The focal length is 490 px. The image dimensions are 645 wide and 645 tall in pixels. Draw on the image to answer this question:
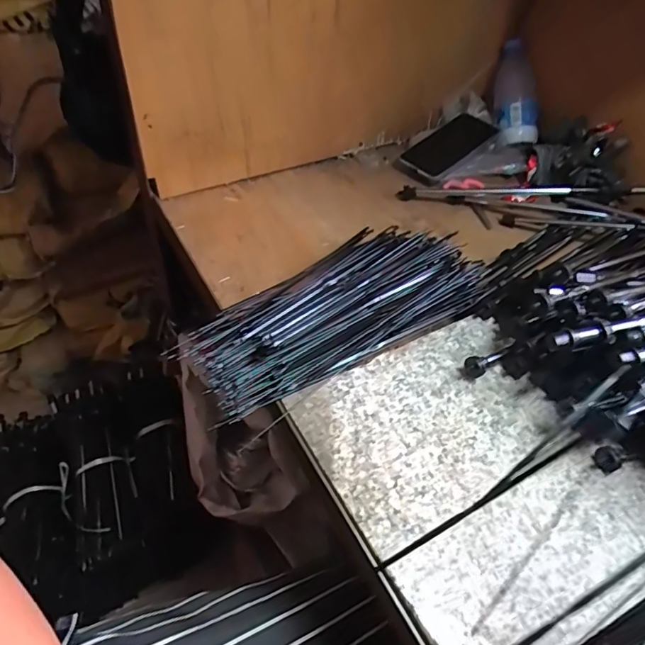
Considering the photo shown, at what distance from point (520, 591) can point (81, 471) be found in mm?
778

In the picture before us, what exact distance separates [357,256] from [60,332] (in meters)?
1.074

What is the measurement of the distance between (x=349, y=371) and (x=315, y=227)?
0.247m

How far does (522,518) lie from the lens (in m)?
0.371

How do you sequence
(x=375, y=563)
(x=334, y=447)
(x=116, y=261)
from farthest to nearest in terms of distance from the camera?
(x=116, y=261), (x=334, y=447), (x=375, y=563)

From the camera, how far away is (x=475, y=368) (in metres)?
0.444

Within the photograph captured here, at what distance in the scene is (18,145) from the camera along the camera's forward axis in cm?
76.4

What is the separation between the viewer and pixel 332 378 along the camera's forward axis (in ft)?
1.460

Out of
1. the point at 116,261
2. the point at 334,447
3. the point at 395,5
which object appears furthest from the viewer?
the point at 116,261

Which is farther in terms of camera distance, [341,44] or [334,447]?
[341,44]

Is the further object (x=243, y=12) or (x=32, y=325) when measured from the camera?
(x=32, y=325)

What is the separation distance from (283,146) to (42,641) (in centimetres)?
63.8

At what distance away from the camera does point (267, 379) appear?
0.432 meters

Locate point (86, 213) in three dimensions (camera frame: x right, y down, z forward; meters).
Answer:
(-0.514, -0.237, 1.074)

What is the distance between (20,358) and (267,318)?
1137mm

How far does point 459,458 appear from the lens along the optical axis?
401 millimetres

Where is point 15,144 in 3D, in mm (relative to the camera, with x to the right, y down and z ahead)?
(-474, -276, 763)

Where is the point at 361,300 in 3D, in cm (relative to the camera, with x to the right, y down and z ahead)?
(3.9, -2.2, 49.7)

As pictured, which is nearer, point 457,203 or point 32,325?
point 457,203

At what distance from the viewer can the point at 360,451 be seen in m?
0.399

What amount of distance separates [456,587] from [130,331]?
3.837ft

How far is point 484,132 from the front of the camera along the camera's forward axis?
0.736 meters

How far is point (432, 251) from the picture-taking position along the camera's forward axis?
551mm
